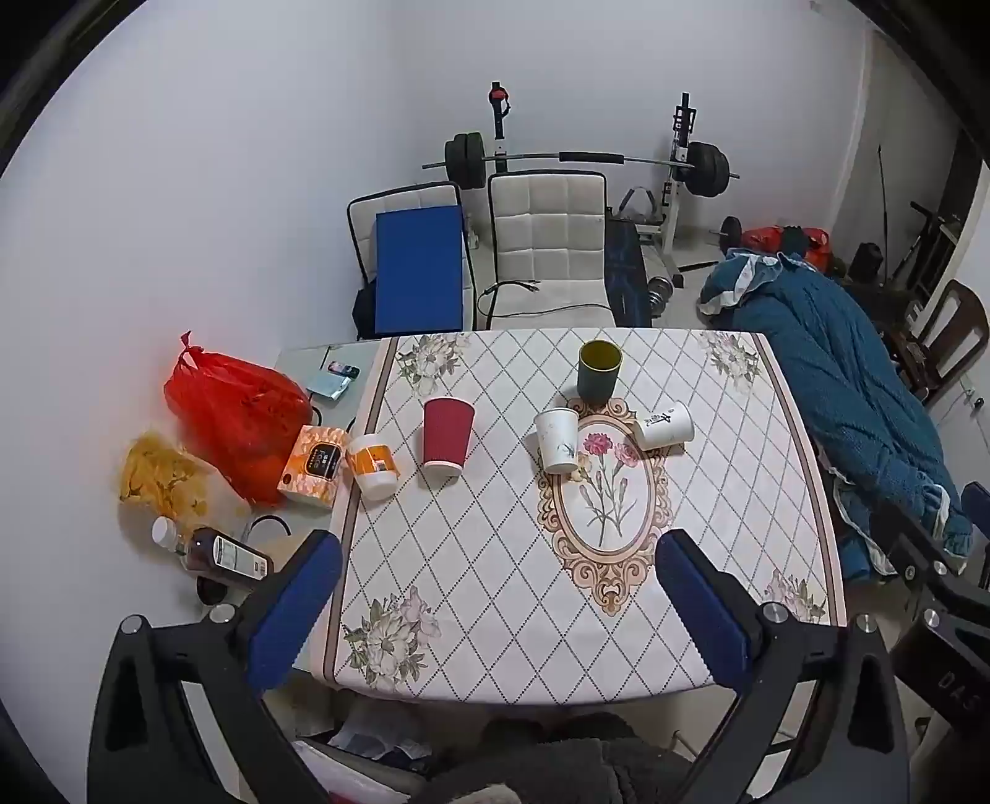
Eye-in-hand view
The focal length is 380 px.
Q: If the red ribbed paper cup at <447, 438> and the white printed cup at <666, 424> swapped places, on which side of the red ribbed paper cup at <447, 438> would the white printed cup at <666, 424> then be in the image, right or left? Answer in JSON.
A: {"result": "left"}
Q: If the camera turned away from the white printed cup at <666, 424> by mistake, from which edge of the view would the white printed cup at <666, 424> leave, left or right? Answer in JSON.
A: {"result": "right"}
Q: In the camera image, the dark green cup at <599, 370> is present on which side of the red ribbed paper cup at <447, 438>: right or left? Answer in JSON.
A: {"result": "right"}
